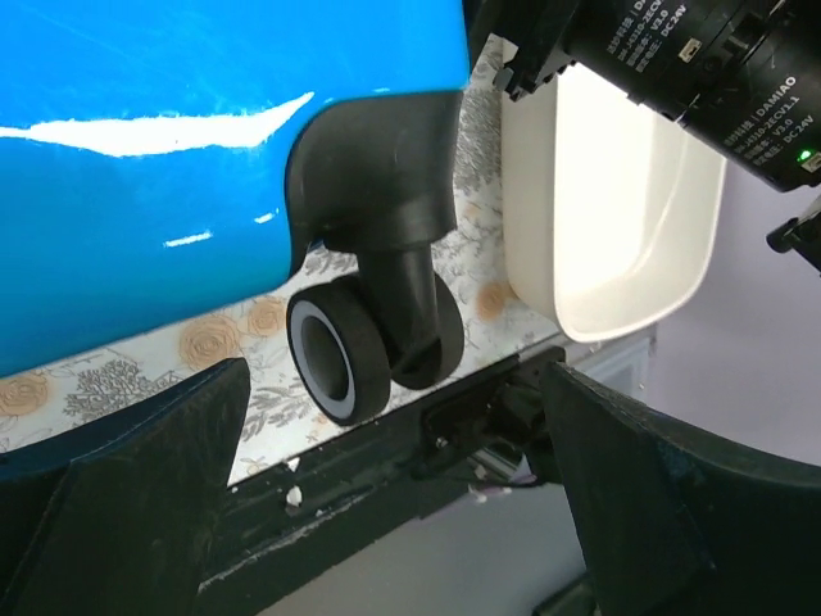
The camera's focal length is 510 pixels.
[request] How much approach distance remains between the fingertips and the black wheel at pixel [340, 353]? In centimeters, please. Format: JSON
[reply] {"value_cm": 2.0}
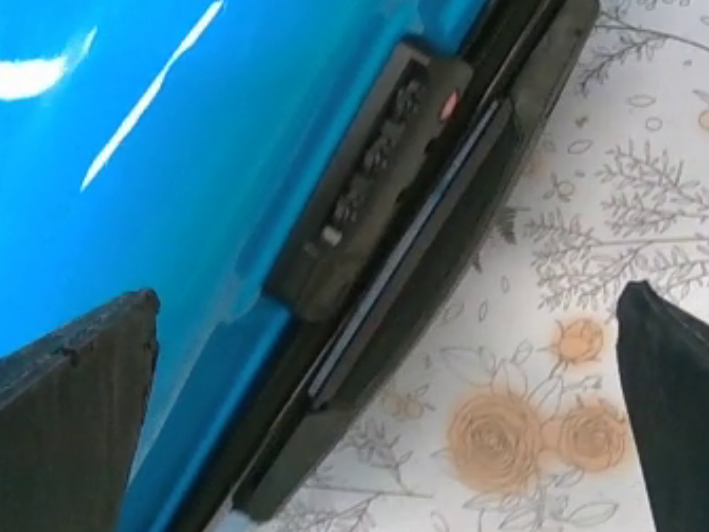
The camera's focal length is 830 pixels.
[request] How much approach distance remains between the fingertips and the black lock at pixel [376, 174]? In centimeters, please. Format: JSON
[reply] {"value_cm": 6.6}
